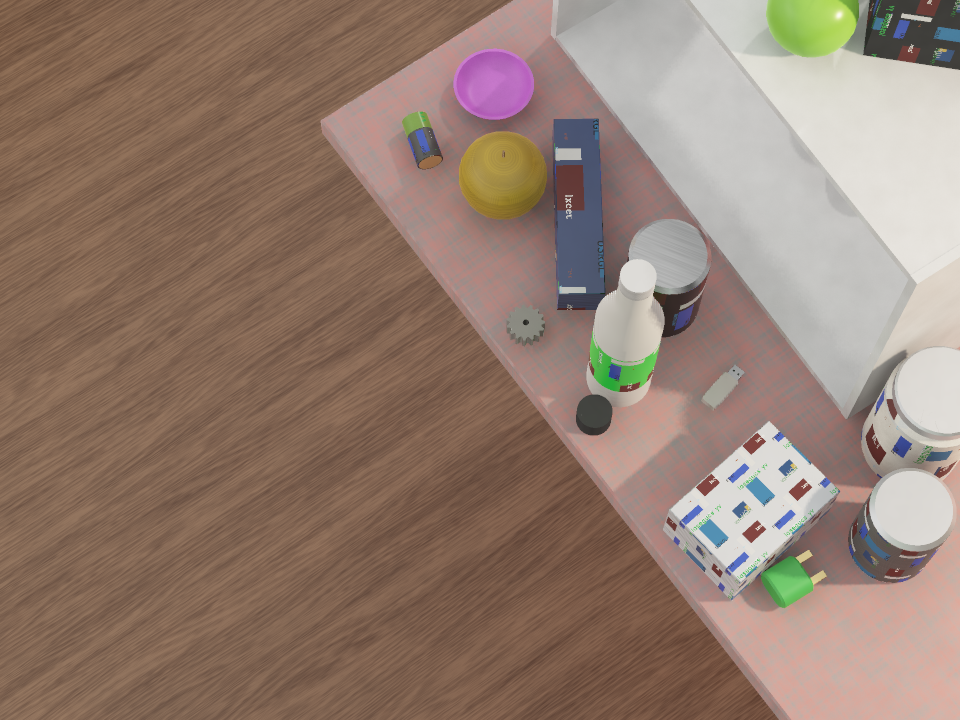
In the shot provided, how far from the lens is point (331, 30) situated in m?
2.916

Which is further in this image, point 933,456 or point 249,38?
point 249,38

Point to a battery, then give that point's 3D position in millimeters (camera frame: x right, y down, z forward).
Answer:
(422, 140), at (-55, -210, 1899)

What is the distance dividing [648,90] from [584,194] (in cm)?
14.7

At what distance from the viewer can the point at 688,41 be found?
1.960m

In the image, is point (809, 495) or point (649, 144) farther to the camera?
point (649, 144)

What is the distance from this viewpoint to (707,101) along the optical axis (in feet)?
6.349

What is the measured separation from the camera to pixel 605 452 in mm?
1811

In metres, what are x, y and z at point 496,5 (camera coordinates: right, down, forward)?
(0.024, -0.524, 2.933)

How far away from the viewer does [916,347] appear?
1736 mm

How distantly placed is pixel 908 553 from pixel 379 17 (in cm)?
150.6

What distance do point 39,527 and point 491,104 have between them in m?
1.033

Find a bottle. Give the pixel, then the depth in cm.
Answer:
(626, 337), 168.6 cm

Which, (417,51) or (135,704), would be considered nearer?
(135,704)

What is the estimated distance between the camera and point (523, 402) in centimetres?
270.4

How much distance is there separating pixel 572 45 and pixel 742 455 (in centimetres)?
47.0

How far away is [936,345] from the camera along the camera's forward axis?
1781 mm

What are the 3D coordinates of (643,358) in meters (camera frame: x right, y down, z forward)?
(0.142, -0.001, 1.721)

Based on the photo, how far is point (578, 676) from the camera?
8.418 feet
